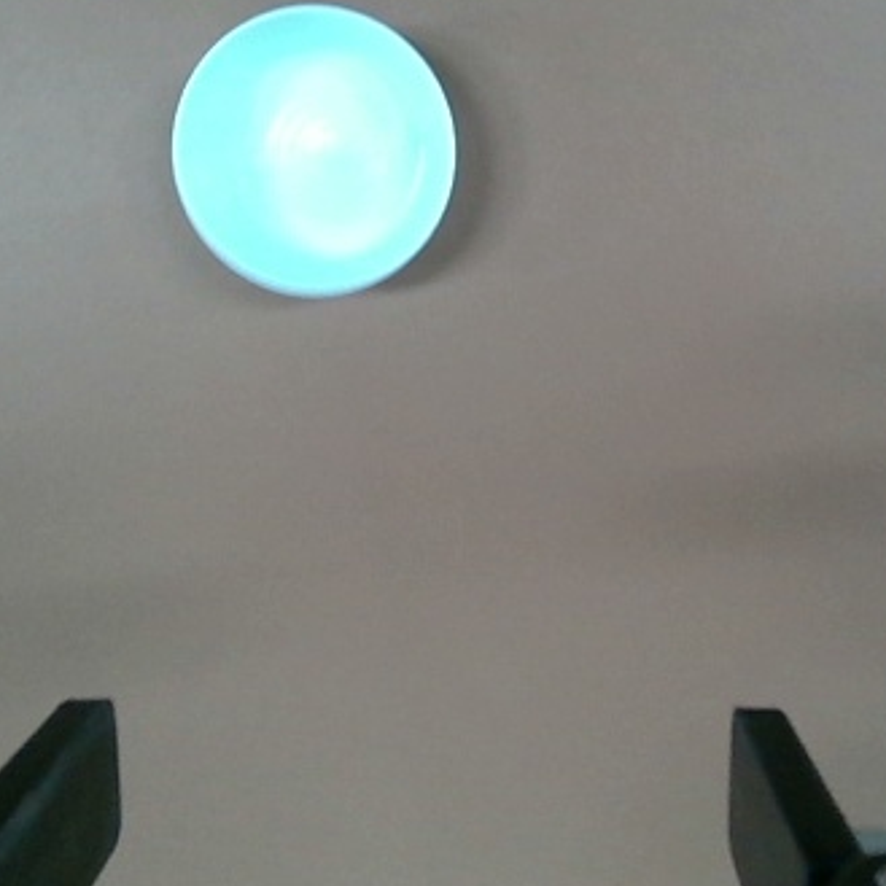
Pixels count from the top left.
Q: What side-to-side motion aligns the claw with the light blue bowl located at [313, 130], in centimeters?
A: Taken left-right from the claw, the light blue bowl is located 7.1 centimeters left.
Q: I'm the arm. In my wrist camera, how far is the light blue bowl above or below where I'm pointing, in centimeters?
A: In the end effector frame, the vertical misalignment between the approach axis and the light blue bowl is 12.3 centimeters up.
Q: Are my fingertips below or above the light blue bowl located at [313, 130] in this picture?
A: In the picture, the fingertips are below the light blue bowl located at [313, 130].
